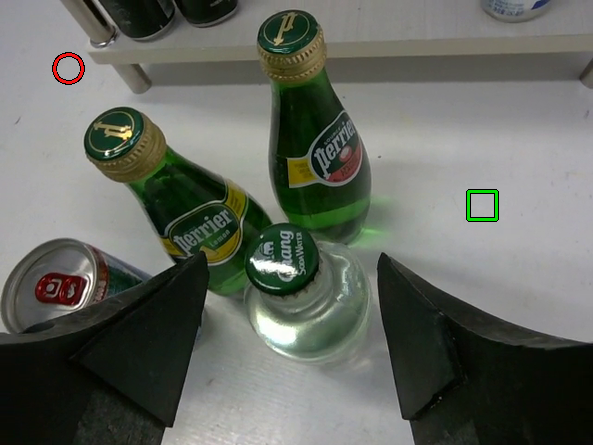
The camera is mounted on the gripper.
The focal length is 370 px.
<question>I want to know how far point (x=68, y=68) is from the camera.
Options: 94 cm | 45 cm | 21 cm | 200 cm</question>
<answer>45 cm</answer>
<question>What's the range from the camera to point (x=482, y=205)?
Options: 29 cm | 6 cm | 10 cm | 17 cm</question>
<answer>29 cm</answer>
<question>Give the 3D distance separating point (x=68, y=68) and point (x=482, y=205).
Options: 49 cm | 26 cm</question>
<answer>49 cm</answer>
